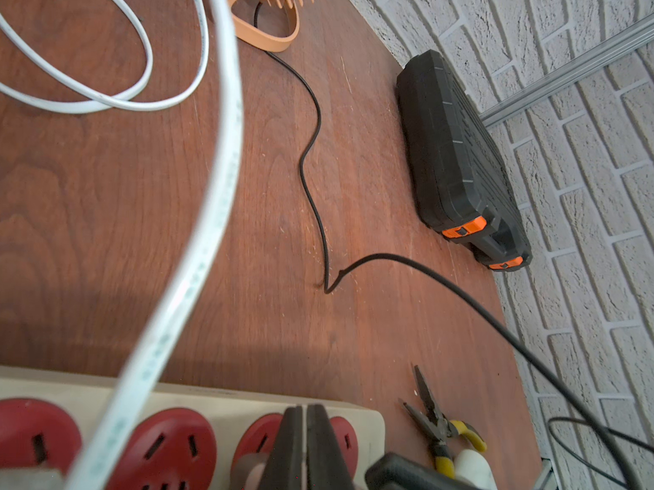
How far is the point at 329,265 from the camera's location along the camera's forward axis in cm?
21.3

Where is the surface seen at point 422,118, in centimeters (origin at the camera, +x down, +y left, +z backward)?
(-16.7, -13.3, -41.5)

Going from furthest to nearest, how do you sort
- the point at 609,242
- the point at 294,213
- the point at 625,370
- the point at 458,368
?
the point at 609,242
the point at 625,370
the point at 458,368
the point at 294,213

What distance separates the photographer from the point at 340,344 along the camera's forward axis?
0.667ft

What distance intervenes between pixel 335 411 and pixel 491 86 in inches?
30.69

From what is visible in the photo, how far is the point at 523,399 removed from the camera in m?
0.487

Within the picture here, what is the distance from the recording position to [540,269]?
633 mm

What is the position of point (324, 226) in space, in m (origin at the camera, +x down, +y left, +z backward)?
(-0.013, 0.003, -0.226)

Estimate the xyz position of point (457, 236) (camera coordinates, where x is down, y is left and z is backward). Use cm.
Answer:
(-1.0, -18.0, -40.9)

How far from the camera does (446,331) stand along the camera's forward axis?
0.343m

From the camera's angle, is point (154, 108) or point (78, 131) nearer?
point (78, 131)

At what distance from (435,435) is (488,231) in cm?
26.6

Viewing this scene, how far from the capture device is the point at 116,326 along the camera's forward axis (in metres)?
0.109

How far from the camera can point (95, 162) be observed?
0.120m

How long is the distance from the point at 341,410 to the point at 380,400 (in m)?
0.105

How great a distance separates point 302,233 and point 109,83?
0.132 meters

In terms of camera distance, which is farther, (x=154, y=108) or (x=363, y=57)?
(x=363, y=57)

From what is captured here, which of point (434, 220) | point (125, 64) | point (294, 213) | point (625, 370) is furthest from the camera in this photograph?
point (625, 370)

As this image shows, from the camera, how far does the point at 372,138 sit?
1.097ft

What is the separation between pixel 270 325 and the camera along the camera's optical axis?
16.3cm

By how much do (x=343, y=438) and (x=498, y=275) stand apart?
0.678 meters

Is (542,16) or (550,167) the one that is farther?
(550,167)

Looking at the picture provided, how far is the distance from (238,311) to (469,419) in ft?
1.025
